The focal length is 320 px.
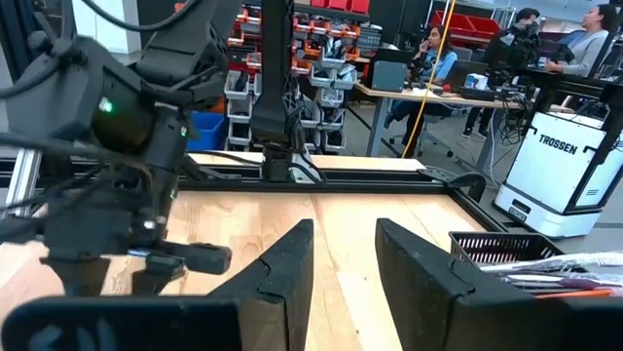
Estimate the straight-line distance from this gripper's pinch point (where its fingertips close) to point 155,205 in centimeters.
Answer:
20.5

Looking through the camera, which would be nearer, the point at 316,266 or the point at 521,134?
the point at 316,266

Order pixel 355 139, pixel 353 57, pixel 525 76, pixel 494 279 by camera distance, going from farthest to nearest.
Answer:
pixel 355 139, pixel 525 76, pixel 353 57, pixel 494 279

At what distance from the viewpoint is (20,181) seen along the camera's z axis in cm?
43.5

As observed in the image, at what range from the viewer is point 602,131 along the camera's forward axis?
183.0 centimetres

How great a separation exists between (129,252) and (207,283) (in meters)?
0.14

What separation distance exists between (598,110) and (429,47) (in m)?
1.42

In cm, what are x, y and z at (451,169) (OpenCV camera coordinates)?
(133.8, -7.0, 303.1)

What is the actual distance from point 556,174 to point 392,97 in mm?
1201

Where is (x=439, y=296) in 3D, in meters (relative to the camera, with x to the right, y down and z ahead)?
(0.025, 0.024, 0.062)

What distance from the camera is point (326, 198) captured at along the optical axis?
594 mm

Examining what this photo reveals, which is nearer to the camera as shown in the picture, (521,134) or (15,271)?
(15,271)

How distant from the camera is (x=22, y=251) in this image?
38.2cm

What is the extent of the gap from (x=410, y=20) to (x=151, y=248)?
387.2 centimetres

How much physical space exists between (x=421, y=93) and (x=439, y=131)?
170.5cm

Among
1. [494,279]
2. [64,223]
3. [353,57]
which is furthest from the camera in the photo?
[353,57]

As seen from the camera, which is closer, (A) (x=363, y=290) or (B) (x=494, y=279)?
(B) (x=494, y=279)

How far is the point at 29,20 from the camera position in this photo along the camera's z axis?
40.3 centimetres

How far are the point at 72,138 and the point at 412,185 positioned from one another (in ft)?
1.89

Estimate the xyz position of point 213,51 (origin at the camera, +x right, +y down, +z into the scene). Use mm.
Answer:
(-96, -121, 302)

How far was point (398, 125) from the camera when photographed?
3.55 meters

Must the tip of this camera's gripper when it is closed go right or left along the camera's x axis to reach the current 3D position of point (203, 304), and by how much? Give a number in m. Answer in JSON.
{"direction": "left", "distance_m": 0.022}

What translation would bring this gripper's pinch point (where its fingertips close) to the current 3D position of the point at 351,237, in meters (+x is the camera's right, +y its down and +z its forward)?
(0.051, 0.077, 0.384)

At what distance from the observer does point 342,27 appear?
2.04 m

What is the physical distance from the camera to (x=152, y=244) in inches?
10.61

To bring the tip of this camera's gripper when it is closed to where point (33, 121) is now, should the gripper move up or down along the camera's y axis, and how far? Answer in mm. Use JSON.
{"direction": "up", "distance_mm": 54}

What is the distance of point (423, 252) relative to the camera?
0.08 m
